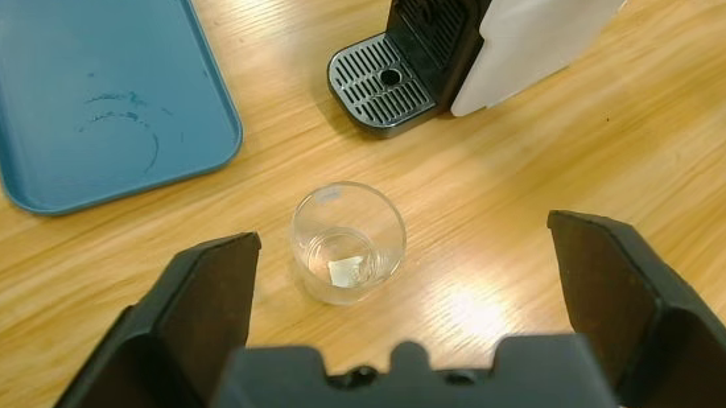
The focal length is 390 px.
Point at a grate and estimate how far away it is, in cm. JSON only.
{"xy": [376, 85], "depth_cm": 34.1}
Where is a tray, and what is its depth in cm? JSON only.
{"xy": [106, 99], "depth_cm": 31.0}
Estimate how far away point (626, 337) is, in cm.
8.3
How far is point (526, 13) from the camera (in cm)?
27.0
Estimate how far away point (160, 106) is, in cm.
31.8
